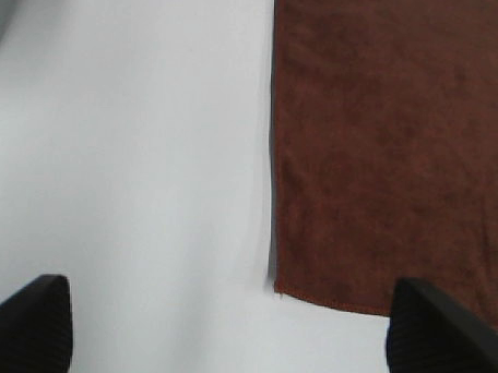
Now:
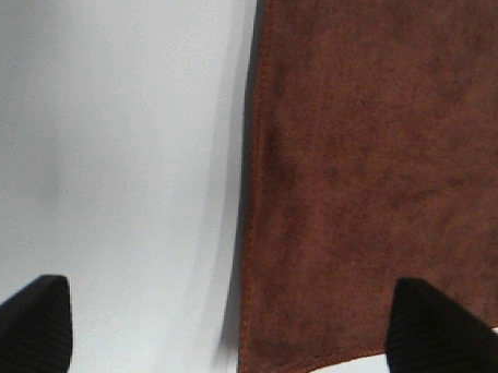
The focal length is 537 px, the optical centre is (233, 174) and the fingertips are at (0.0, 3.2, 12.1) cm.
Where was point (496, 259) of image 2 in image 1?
[469, 273]
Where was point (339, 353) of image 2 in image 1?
[349, 305]
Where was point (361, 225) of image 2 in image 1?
[351, 223]
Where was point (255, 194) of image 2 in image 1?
[279, 189]
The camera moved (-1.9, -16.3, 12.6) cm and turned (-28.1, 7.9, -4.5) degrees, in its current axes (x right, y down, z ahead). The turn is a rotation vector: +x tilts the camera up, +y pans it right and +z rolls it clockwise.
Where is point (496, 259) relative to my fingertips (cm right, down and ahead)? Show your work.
In image 1: (469, 273)
Lens distortion: small
Corrected for the turn = (469, 273) rotated by (28.1, -7.9, 4.5) degrees = (391, 20)
Disparity in y = 20 − 259 = -239 px
Pixels from centre = 20 − 174 = -154 px
Depth = (focal length × move down − pixels from centre × move ahead) ÷ disparity = (537 × (-16.3) − (-154) × 12.6) ÷ (-239) = (-8753.1 − (-1940.4)) ÷ (-239) = -6812.7 ÷ (-239) = 28.5 cm
Right of the camera ≈ 13.8 cm
Down from the camera ≈ 4.4 cm
From the fingertips = (right, down, depth) − fingertips = (13.8, 4.4, 28.5) − (0.0, 3.2, 12.1) = (13.8, 1.2, 16.4) cm
Would closing now pinch that exact spot? no
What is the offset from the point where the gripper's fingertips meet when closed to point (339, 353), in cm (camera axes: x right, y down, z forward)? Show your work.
In image 1: (349, 305)
Lens distortion: small
Corrected for the turn = (349, 305) rotated by (28.1, -7.9, 4.5) degrees = (272, 42)
Disparity in y = 42 − 353 = -311 px
Pixels from centre = 42 − 174 = -132 px
Depth = (focal length × move down − pixels from centre × move ahead) ÷ disparity = (537 × (-16.3) − (-132) × 12.6) ÷ (-311) = (-8753.1 − (-1663.2)) ÷ (-311) = -7089.9 ÷ (-311) = 22.8 cm
Right of the camera = (x − centre x) × depth ÷ focal length = (339 − 233) × 22.8 ÷ 537 = 4.5 cm
Down from the camera = (y − centre y) × depth ÷ focal length = (353 − 174) × 22.8 ÷ 537 = 7.6 cm
From the fingertips = (right, down, depth) − fingertips = (4.5, 7.6, 22.8) − (0.0, 3.2, 12.1) = (4.5, 4.4, 10.7) cm
Would closing now pinch that exact spot? no
